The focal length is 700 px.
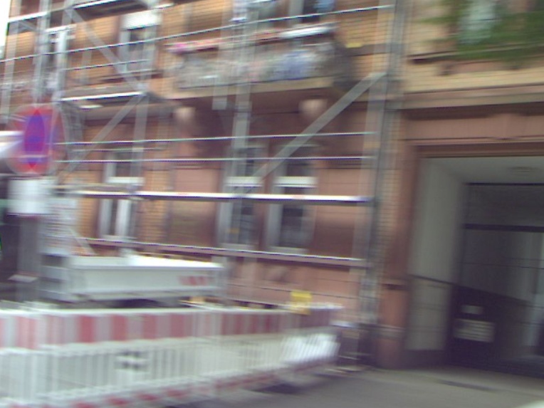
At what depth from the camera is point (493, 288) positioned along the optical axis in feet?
59.6

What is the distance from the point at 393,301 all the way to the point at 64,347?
7.69 m

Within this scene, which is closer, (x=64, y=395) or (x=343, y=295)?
(x=64, y=395)

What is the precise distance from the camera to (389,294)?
12.5 m

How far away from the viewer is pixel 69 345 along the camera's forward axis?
5786 millimetres

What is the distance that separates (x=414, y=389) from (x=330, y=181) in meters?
4.13

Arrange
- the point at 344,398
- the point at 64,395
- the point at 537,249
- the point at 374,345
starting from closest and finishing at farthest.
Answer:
the point at 64,395, the point at 344,398, the point at 374,345, the point at 537,249

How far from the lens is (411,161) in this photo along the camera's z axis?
12706 millimetres

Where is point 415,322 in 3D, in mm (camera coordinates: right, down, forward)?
(2608, 2103, 13143)

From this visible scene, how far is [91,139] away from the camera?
54.2ft

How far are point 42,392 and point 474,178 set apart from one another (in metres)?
10.0

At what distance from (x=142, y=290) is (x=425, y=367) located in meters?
6.53

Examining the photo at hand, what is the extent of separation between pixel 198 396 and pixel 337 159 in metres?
6.85

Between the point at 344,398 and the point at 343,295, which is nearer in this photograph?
the point at 344,398

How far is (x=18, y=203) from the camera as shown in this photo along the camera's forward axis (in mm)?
5942

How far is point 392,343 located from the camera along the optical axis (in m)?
12.2

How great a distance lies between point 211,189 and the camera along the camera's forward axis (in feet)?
47.5

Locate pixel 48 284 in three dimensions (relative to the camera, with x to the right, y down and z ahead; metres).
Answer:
(-2.85, 0.97, 8.66)

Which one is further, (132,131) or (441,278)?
(132,131)

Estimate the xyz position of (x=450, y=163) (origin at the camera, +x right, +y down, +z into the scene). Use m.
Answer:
(3.21, -0.67, 13.52)

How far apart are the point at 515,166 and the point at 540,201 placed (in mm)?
3762

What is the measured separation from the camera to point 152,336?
21.8 ft

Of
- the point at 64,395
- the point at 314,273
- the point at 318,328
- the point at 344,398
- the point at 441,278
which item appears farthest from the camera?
the point at 441,278
